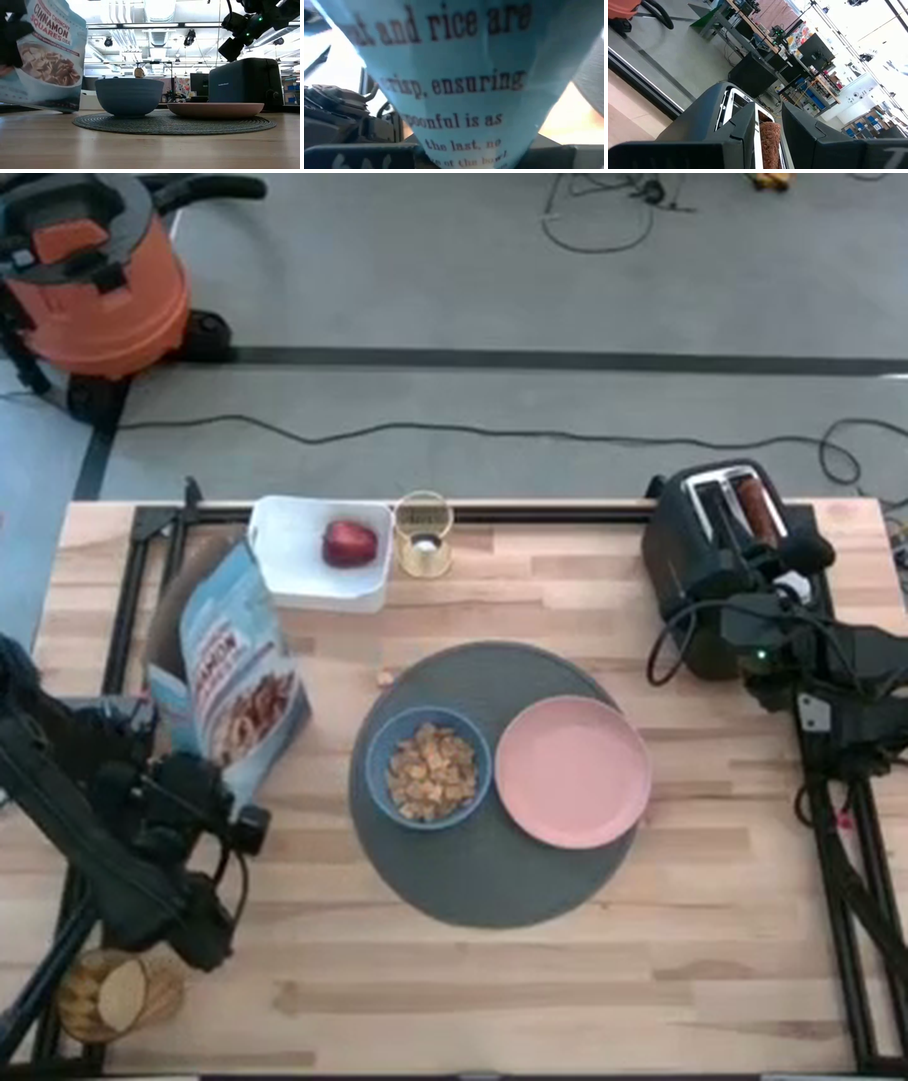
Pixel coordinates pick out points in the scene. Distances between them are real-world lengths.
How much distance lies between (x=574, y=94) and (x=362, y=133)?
0.862 ft

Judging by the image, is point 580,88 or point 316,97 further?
point 580,88

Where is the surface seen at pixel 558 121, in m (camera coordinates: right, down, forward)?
(0.129, 0.045, 0.189)

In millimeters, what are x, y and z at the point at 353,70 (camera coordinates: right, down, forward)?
(-221, -35, 328)

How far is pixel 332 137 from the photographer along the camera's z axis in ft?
0.387

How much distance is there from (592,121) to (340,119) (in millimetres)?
260

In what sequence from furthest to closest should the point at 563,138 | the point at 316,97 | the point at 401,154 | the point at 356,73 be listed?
the point at 356,73
the point at 563,138
the point at 316,97
the point at 401,154

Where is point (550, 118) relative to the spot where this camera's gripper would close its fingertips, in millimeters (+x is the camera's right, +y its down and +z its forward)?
(112, 22, 83)

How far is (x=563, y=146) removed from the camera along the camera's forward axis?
37 mm

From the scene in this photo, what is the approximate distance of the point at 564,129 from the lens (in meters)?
0.183

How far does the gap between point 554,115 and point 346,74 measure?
1.292 feet

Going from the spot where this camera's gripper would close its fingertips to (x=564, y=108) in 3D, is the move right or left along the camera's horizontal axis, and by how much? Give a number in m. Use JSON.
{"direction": "right", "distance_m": 0.130}

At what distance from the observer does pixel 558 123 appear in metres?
0.188

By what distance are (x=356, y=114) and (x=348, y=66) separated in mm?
244

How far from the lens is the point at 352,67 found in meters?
0.334

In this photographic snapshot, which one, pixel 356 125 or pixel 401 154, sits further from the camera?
pixel 356 125

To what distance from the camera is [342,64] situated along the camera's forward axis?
351 mm

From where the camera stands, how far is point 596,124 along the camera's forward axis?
0.178m

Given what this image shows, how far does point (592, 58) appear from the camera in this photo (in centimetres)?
21.0

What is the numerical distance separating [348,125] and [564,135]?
23.6 cm

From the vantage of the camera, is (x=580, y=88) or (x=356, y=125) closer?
(x=356, y=125)

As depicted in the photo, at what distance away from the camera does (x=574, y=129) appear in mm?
181

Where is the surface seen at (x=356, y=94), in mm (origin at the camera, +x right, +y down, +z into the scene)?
(-101, 9, 155)

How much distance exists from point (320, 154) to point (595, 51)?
30.0cm

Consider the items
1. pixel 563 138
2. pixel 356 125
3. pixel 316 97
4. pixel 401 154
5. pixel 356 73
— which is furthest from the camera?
pixel 356 73

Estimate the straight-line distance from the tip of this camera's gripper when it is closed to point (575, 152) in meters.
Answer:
0.077

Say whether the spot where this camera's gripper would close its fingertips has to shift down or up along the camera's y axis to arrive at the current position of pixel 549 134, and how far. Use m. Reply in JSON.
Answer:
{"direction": "down", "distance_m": 0.041}
